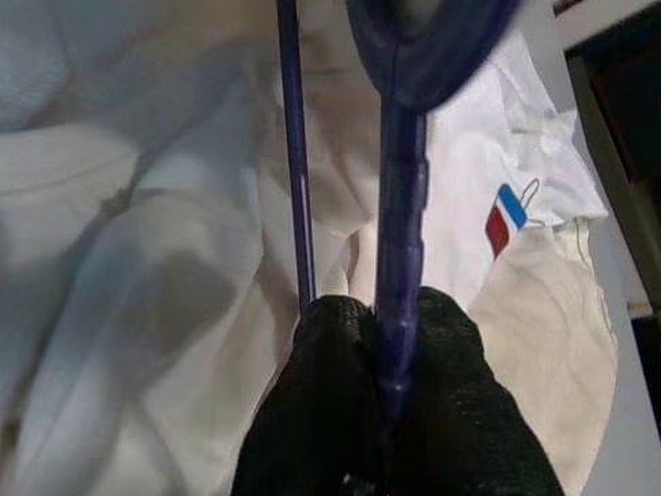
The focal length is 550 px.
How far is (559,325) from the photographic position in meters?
0.323

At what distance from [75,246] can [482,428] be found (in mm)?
101

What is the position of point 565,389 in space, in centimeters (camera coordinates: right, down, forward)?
(13.1, 7.9, 30.5)

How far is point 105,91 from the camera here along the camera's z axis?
14.7 cm

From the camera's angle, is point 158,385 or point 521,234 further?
point 521,234

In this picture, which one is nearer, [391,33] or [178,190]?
[391,33]

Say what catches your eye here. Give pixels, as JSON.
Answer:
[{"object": "blue hanger", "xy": [403, 140]}]

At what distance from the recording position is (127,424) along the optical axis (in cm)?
12.9

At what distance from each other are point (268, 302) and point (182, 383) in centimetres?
3.8

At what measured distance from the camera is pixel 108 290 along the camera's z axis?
5.07 inches

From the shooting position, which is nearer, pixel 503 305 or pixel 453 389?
pixel 453 389

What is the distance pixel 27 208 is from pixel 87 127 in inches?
1.21

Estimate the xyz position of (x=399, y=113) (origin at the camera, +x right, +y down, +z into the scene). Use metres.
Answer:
(0.009, -0.017, 0.069)

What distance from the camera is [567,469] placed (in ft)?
0.925

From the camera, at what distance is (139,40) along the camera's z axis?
0.519 feet

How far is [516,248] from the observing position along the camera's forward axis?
0.326 meters

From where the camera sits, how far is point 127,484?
0.416ft

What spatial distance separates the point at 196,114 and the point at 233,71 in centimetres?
2.3
